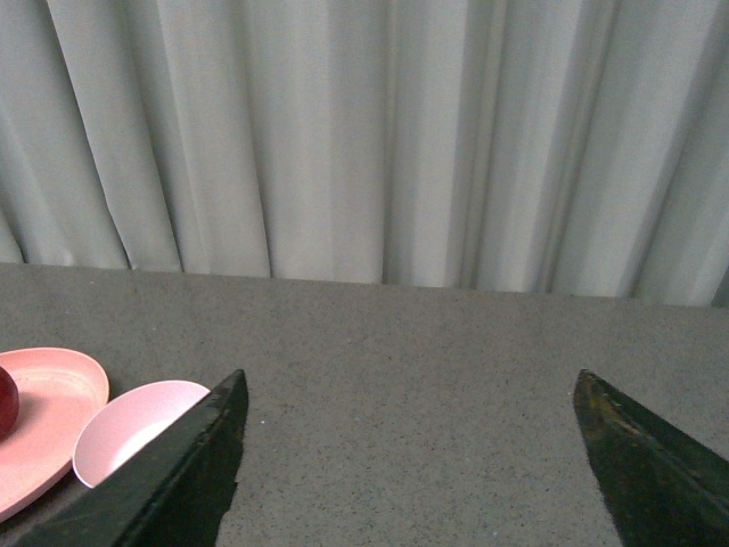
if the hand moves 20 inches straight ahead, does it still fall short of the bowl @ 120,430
No

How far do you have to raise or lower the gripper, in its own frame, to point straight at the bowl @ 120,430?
Down: 10.2 inches

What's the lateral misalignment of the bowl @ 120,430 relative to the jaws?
Left: 9.2 inches

